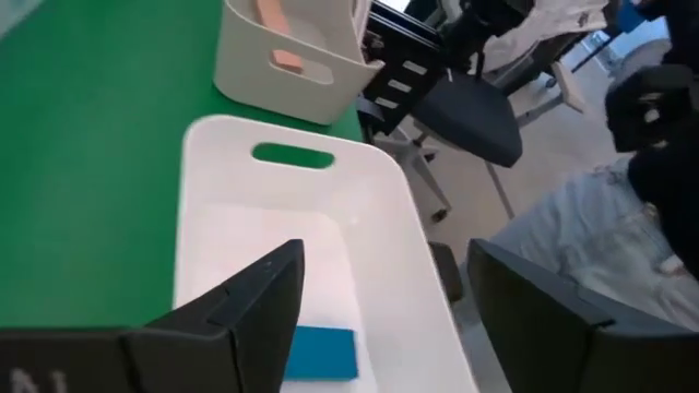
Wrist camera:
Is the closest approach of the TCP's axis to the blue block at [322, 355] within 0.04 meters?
No.
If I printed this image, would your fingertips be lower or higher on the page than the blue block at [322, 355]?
The fingertips are higher in the image.
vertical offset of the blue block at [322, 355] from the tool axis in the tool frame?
Move 0.095 meters down.
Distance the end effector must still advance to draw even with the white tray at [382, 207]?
About 0.135 meters, forward only.
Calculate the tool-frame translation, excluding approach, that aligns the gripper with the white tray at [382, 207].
Move the gripper 0.011 meters right and 0.035 meters down.
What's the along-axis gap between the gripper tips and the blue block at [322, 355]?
The blue block at [322, 355] is 0.060 meters ahead.
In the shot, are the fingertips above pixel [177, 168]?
No.
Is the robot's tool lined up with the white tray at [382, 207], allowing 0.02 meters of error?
No.
